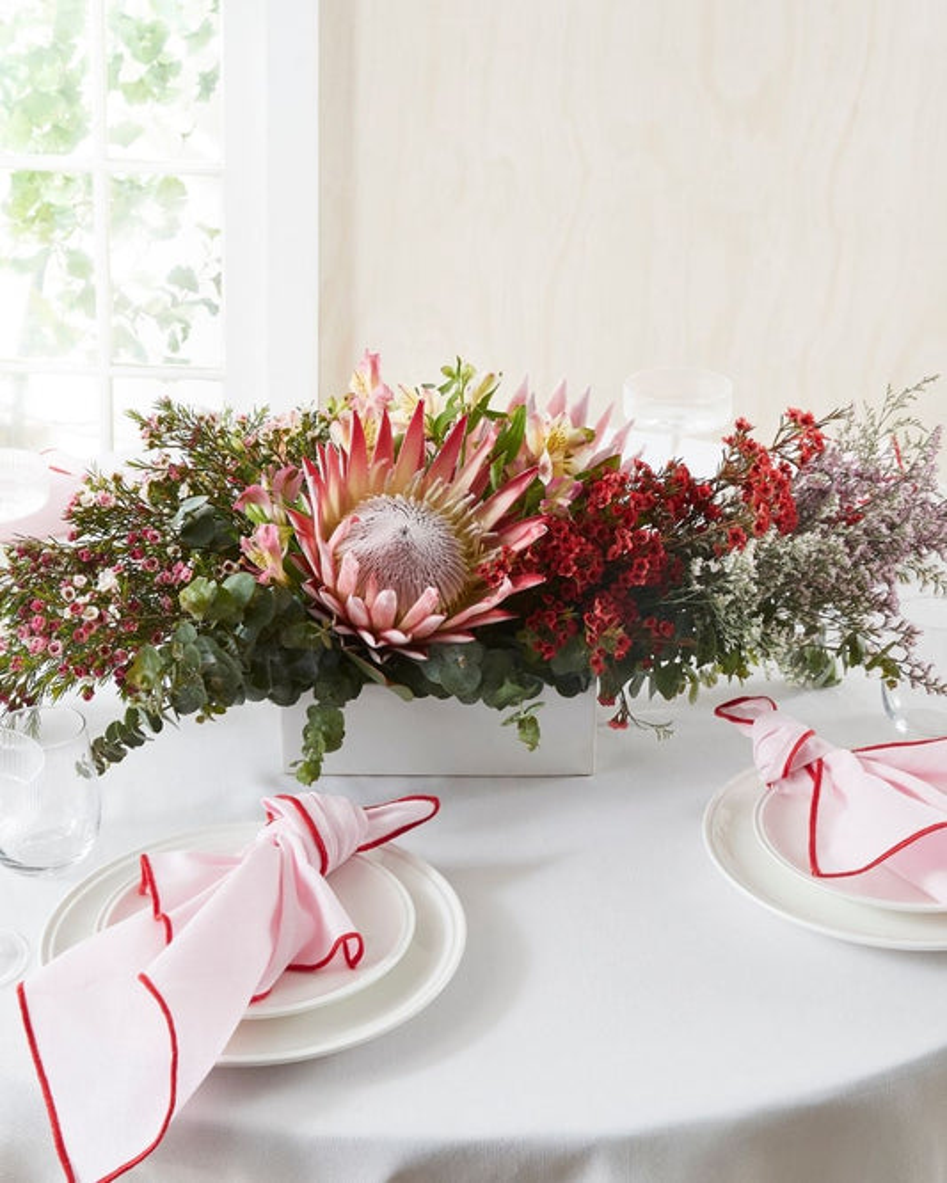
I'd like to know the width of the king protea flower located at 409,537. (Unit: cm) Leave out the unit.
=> 18
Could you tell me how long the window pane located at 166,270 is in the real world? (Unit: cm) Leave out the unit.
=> 30
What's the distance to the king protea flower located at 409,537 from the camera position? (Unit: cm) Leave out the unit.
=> 147
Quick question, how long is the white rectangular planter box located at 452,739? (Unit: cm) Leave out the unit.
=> 23
